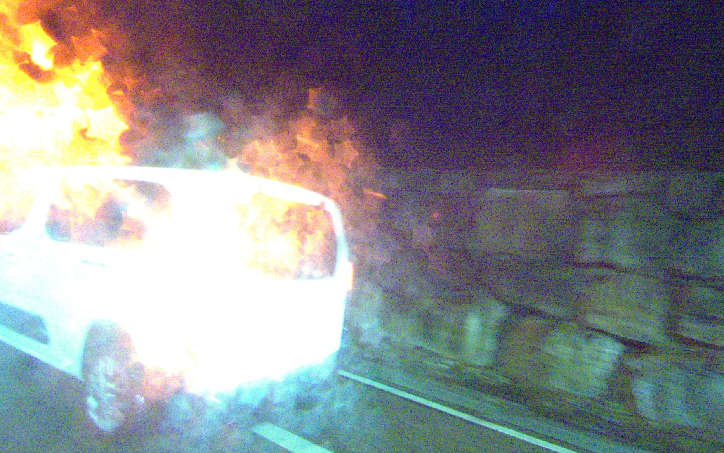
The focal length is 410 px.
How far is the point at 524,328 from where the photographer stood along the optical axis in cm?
484

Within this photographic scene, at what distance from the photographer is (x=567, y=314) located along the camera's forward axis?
15.4ft

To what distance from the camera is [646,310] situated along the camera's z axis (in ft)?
14.1

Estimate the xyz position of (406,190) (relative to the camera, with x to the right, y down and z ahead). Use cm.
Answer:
(67, -50, 607)

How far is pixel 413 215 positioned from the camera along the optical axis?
593 centimetres

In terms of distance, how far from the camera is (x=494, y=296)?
17.0 feet

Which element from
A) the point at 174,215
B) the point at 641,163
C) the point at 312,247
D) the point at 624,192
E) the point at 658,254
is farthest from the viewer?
the point at 641,163

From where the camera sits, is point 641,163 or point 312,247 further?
point 641,163

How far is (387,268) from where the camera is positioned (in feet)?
19.4

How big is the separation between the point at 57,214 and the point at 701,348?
6128 millimetres

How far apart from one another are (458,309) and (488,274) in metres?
0.58

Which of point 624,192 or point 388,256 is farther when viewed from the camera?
point 388,256

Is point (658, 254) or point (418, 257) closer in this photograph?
point (658, 254)

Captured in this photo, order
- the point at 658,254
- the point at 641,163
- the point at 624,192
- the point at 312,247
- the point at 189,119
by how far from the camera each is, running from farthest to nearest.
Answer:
the point at 189,119
the point at 641,163
the point at 624,192
the point at 658,254
the point at 312,247

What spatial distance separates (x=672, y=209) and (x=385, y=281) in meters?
3.48

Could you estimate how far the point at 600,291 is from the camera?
14.9ft

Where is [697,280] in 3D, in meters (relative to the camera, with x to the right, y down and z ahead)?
(3.48, 0.54, 4.23)

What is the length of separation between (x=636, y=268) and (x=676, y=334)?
2.41 feet

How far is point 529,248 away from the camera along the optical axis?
200 inches

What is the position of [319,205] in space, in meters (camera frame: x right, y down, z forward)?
(-0.34, -0.16, 3.27)

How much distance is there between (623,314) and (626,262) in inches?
21.8

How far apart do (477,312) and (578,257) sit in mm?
1331

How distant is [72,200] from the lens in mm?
3346
